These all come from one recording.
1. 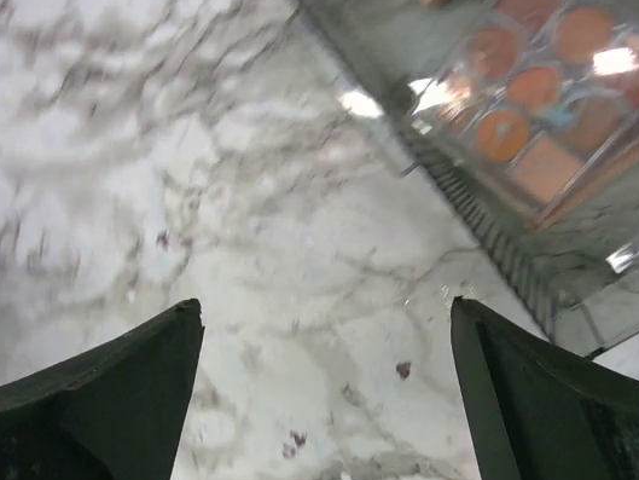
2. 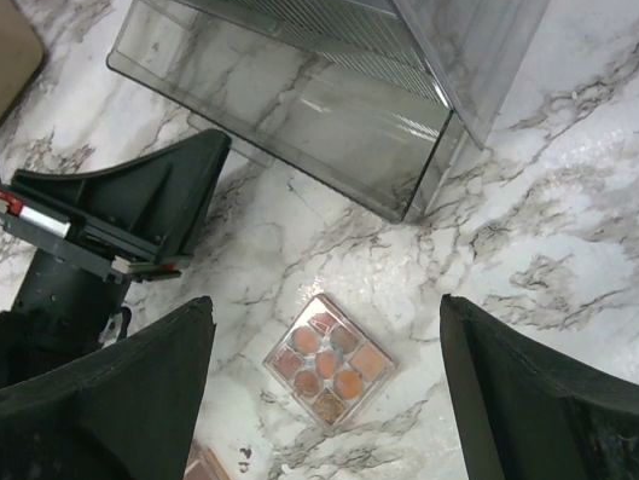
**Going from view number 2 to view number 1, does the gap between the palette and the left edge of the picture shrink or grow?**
grow

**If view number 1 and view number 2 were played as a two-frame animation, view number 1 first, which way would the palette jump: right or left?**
left

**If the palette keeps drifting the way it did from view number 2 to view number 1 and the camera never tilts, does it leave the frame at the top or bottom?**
top

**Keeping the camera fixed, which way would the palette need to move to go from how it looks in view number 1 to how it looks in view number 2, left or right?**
left

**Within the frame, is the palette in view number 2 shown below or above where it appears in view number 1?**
below

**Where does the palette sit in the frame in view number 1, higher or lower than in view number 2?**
higher

